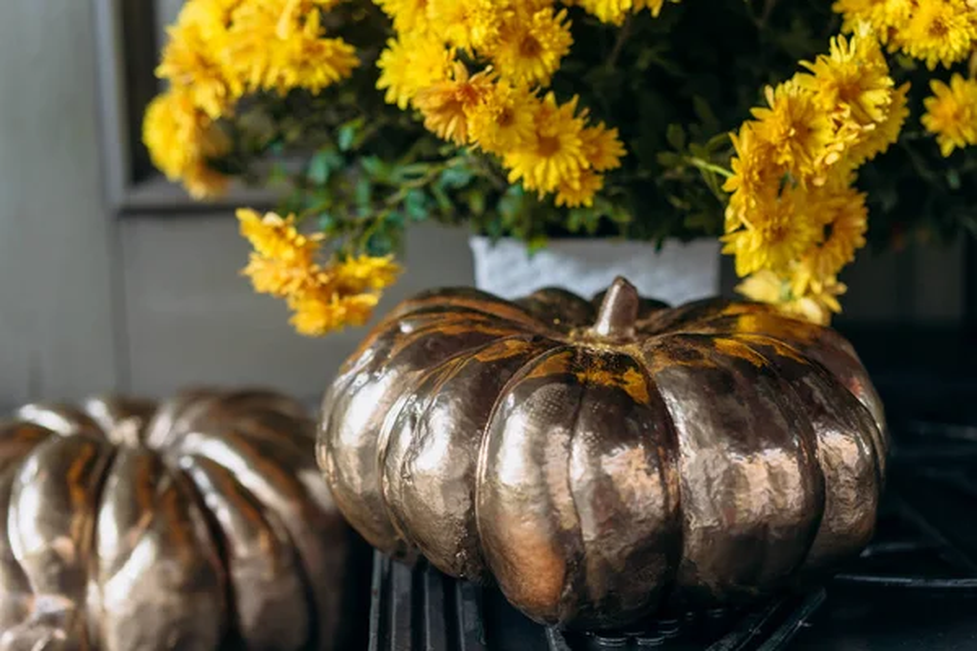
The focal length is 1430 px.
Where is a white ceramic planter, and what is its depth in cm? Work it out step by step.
Position in the image: (598, 266)
Opposite edges: (477, 266), (718, 269)
Size in the image = sqrt((718 - 477)**2 + (269 - 266)**2) = 241 px
Physical size ~ 14.6 cm
Depth = focal length * physical size / size in the image = 1430 * 14.6 / 241 = 86.6 cm
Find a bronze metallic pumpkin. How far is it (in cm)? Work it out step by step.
Position in the image: (606, 446)
Opposite edges: (323, 432), (880, 466)
Size in the image = sqrt((880 - 323)**2 + (466 - 432)**2) = 558 px
Physical size ~ 25.0 cm
Depth = focal length * physical size / size in the image = 1430 * 25.0 / 558 = 64.1 cm
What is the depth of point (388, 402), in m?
0.692
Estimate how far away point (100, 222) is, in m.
1.143
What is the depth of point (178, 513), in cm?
80.0
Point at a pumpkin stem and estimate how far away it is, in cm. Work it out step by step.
Position in the image: (617, 311)
Opposite edges: (609, 337), (627, 282)
Size in the image = sqrt((627 - 609)**2 + (337 - 282)**2) = 58 px
Physical size ~ 2.8 cm
Depth = focal length * physical size / size in the image = 1430 * 2.8 / 58 = 69.0 cm
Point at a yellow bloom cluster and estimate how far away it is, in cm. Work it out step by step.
Position in the image: (811, 178)
Opposite edges: (769, 301), (860, 31)
Size in the image = sqrt((860 - 769)**2 + (301 - 31)**2) = 285 px
Physical size ~ 13.3 cm
Depth = focal length * physical size / size in the image = 1430 * 13.3 / 285 = 66.7 cm
